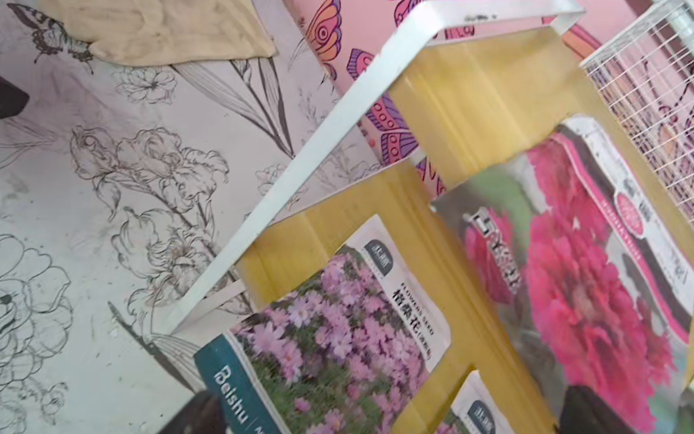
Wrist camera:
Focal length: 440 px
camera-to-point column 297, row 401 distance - 27.0 centimeters
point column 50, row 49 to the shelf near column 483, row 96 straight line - 44.4 centimeters
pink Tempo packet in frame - no
